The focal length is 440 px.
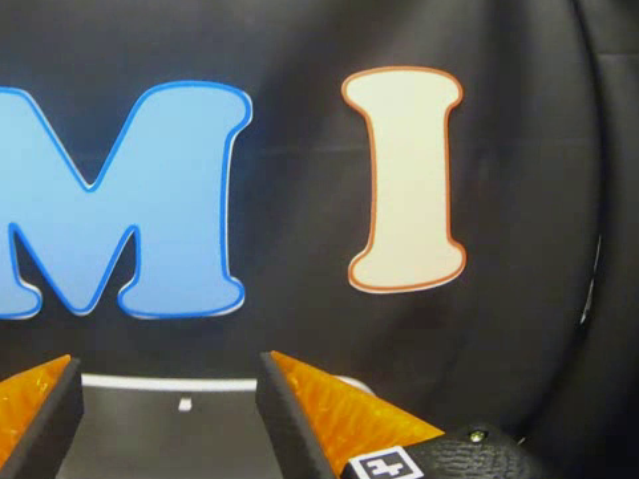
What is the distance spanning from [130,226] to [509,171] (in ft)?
1.695

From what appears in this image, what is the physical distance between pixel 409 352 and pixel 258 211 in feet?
1.030

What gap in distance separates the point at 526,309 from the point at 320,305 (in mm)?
358

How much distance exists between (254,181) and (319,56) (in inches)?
7.43

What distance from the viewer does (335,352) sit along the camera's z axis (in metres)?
0.532

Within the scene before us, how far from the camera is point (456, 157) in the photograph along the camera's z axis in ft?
1.784

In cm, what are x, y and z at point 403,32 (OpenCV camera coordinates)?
(13.2, -29.8, 50.3)

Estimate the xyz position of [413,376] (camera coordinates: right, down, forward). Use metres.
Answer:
(0.150, 0.224, 0.589)

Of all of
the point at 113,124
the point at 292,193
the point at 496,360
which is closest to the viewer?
the point at 113,124

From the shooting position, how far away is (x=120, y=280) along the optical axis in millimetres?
412

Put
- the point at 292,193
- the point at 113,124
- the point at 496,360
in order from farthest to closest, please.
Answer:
the point at 496,360
the point at 292,193
the point at 113,124

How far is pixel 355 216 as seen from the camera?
505 mm

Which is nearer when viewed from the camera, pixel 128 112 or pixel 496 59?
pixel 128 112

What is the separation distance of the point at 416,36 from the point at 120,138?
16.29 inches

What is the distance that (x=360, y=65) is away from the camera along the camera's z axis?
19.08 inches

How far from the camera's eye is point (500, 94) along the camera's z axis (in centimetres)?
56.6

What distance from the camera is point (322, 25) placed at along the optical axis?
461 millimetres

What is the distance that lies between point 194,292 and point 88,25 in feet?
1.166

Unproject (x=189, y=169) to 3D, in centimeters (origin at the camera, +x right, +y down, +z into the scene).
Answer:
(-13.1, -8.1, 41.2)

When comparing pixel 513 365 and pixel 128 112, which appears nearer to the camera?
pixel 128 112

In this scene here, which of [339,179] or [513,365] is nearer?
[339,179]

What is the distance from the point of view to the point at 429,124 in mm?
523

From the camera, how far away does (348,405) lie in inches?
4.00
